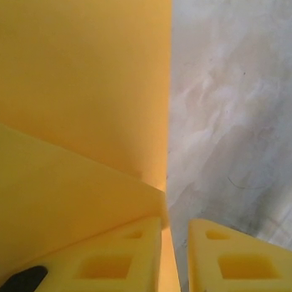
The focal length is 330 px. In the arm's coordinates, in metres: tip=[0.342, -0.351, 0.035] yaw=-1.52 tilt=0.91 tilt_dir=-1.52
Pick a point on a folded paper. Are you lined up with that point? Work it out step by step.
Folded paper: at (36, 60)
Where the gripper would land if it went straight down: (132, 207)
Gap right in the image ≈ -0.027 m
Gap up in the image ≈ 0.055 m
Image right, in the arm's axes = (cos(yaw), sin(yaw)) = (cos(-1.52), sin(-1.52)) = (0.051, -0.999)
Image up, in the arm's axes = (-sin(yaw), cos(yaw)) = (0.999, 0.051)
Move = gap right × image right + gap up × image up = -0.027 × (0.051, -0.999) + 0.055 × (0.999, 0.051) = (0.054, 0.030) m
New position = tip + move = (0.342, -0.351) + (0.054, 0.030) = (0.396, -0.321) m
Distance to move = √(0.054² + 0.030²) = 0.062 m
Lined up (within 0.02 m)? 0.062 ≥ 0.02, so no
